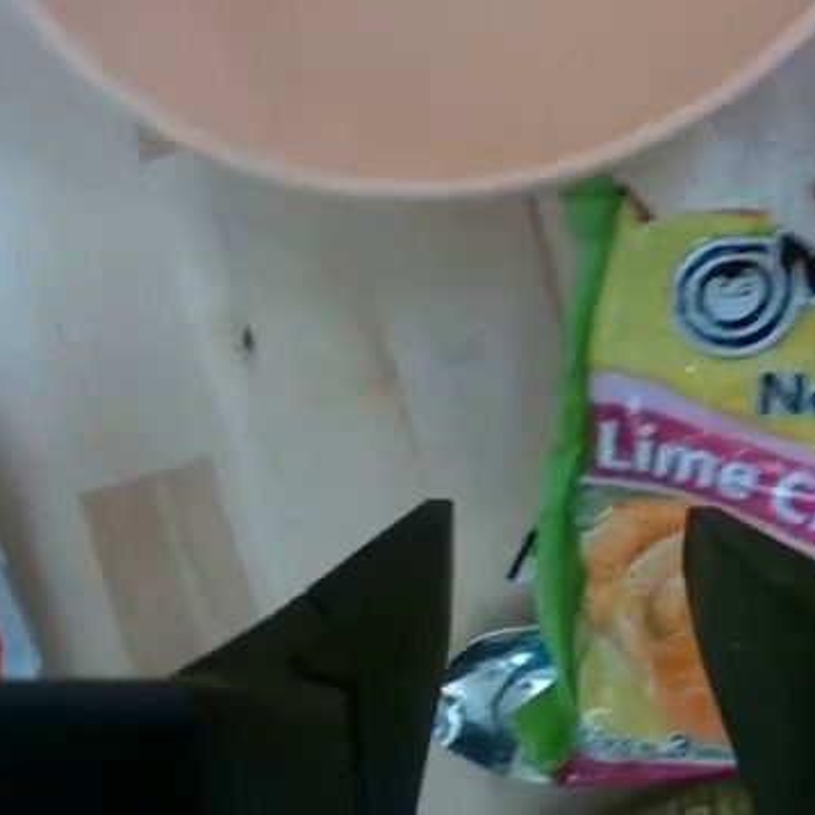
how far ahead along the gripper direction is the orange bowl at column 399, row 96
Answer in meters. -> 0.075 m
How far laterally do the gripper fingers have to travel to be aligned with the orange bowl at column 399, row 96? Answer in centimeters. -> left by 3.3 cm
